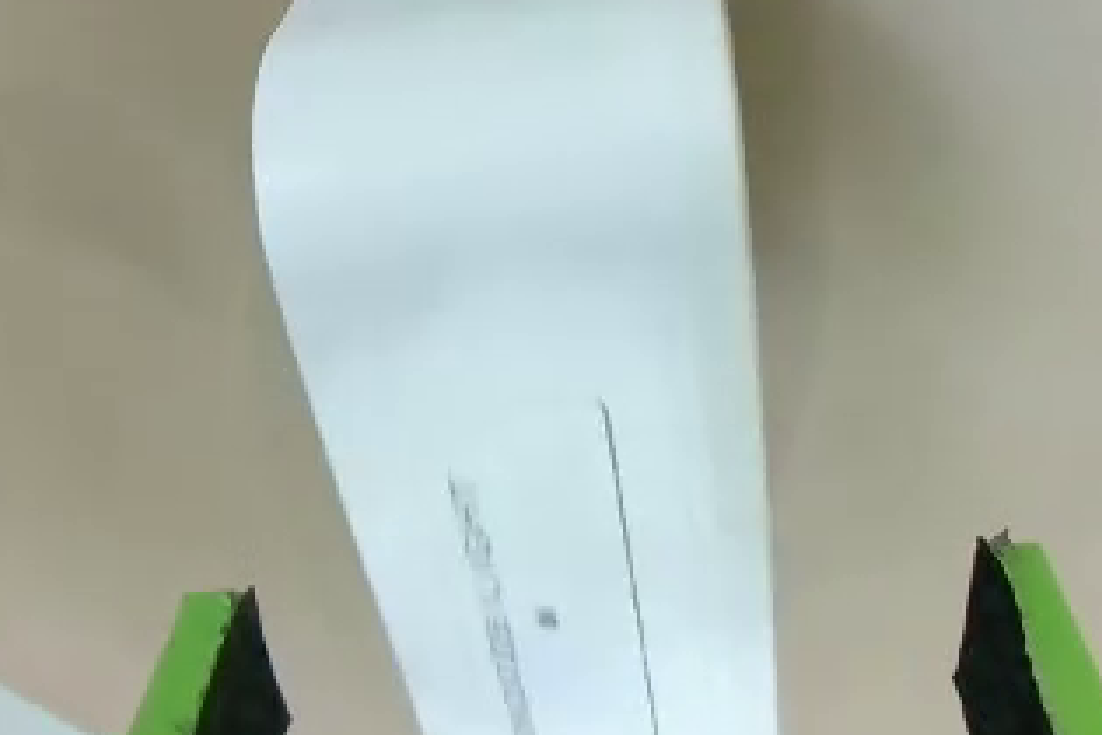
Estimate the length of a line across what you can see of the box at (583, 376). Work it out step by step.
Physical span ≈ 4.7 cm
Endpoints: (309, 401), (755, 361)
Span in pixels = sqrt((755 - 309)^2 + (401 - 361)^2) = 448 px
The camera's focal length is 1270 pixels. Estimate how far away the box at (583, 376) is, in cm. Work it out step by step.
Distance = focal length * physical span / span in pixels = 1270 * 4.7 / 448 = 13.3 cm
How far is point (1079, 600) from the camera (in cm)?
24.8
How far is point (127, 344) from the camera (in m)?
0.220
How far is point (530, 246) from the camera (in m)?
0.123
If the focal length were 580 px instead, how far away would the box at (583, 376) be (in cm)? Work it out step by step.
Distance = focal length * physical span / span in pixels = 580 * 4.7 / 448 = 6.1 cm
